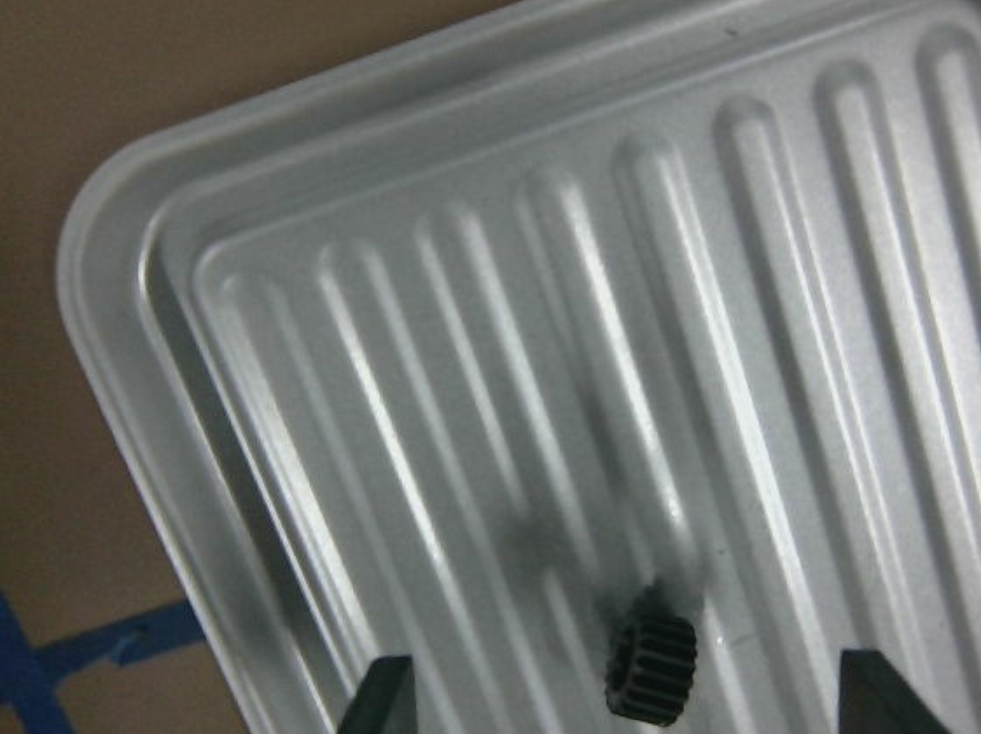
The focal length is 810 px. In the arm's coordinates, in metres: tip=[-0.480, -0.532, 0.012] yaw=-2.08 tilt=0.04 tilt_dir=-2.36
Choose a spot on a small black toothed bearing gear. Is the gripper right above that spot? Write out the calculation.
Small black toothed bearing gear: pixel (651, 671)
Spot straight below the gripper: (623, 680)
Offset right in the image ~ 0.005 m
Offset up in the image ~ 0.002 m
Image right, in the arm's axes = (cos(yaw), sin(yaw)) = (cos(-2.08), sin(-2.08)) = (-0.487, -0.873)
Image up, in the arm's axes = (-sin(yaw), cos(yaw)) = (0.873, -0.487)
Move = offset right * image right + offset up * image up = 0.005 * (-0.487, -0.873) + 0.002 * (0.873, -0.487) = (-0.001, -0.005) m
Goal = tip + move = (-0.480, -0.532) + (-0.001, -0.005) = (-0.481, -0.537) m
Length of the move = sqrt((-0.001)**2 + (-0.005)**2) = 0.005 m
Lined up (within 0.02 m)? 0.005 < 0.02, so yes
